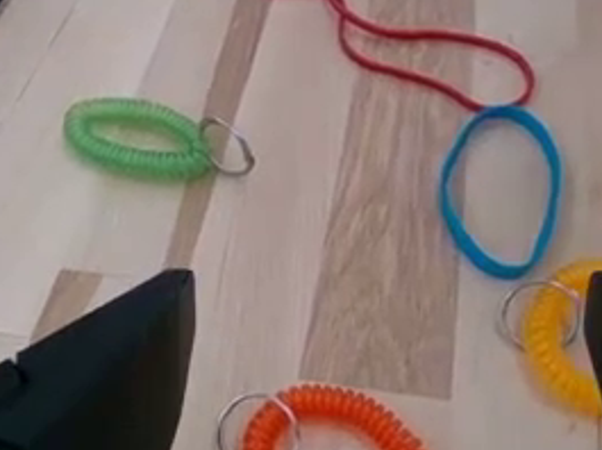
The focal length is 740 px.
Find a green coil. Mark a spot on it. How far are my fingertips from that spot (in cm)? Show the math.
Where the fingertips would meet: pixel (392, 299), depth ≈ 10.9 cm
Green coil: pixel (166, 167), depth ≈ 27.1 cm
Forward = object depth − fingertip depth = 27.1 − 10.9 = 16.2 cm
Right of the fingertips ≈ -6.7 cm
Down from the fingertips ≈ -2.1 cm
Straight-line distance = √(forward² + right² + down²) = √(16.2² + (-6.7)² + (-2.1)²) = 17.7 cm
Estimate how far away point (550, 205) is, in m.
0.255
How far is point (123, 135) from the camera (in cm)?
28.4
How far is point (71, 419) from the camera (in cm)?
6.7
